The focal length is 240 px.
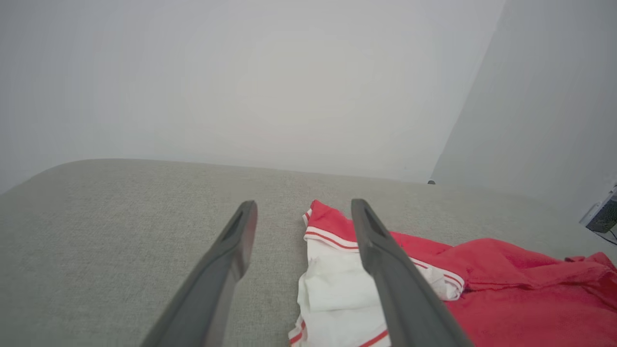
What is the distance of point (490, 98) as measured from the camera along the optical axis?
0.676 metres

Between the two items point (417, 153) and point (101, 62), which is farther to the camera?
point (417, 153)

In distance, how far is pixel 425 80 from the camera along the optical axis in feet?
2.050

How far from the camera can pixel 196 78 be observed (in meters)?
0.547

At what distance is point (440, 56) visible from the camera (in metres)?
0.601

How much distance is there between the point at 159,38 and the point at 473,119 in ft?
2.794

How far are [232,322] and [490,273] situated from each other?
0.853ft

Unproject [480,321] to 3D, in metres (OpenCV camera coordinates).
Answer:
(0.156, 0.143, 0.204)

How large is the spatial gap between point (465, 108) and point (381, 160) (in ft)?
0.927

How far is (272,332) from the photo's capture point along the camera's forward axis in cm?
18.7

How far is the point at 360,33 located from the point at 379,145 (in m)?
0.302

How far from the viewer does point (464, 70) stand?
62.8 centimetres

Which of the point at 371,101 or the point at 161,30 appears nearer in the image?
the point at 161,30

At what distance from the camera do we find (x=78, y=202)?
0.299 m

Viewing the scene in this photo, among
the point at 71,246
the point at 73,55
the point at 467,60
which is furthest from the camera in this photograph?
the point at 467,60

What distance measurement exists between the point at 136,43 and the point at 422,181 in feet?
2.812

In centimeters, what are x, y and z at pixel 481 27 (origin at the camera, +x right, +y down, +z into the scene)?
(44.2, -34.8, 58.3)

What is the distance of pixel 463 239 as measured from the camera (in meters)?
0.325

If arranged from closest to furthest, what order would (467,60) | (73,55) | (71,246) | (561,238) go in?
(71,246) → (561,238) → (73,55) → (467,60)

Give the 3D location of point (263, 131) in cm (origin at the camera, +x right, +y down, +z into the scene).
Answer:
(-12.0, -8.6, 62.9)

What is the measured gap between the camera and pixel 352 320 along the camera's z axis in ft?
0.630

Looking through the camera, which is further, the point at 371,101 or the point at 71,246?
the point at 371,101

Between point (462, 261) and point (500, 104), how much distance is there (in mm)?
666
